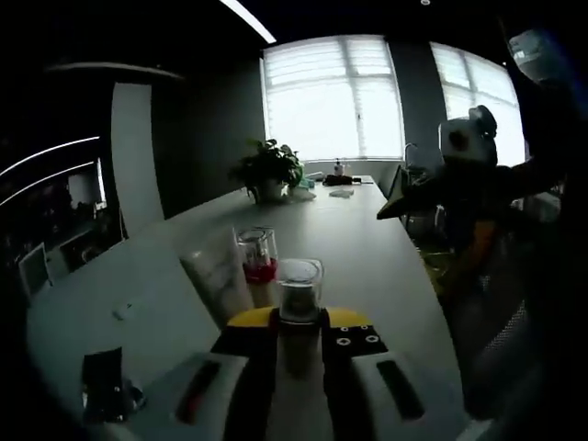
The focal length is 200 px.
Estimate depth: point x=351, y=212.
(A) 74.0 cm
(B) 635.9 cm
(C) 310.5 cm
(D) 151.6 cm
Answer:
A
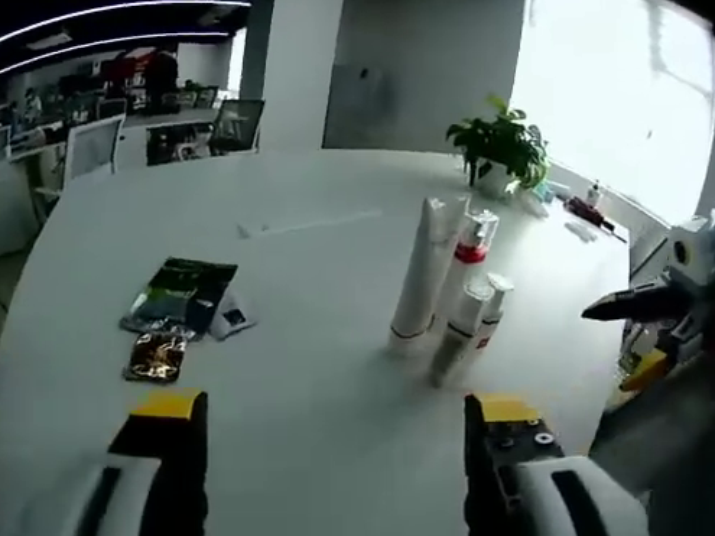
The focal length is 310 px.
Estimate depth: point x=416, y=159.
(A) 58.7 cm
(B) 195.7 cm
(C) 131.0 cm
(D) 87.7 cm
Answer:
C
